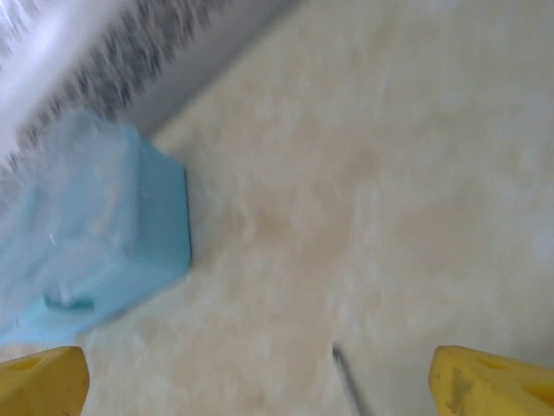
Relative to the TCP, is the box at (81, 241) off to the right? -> Nope.
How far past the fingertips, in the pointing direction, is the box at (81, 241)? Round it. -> Around 18 cm.
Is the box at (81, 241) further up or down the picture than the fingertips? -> Up.
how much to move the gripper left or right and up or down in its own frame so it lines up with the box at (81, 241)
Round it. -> Left: 14 cm, then down: 6 cm.
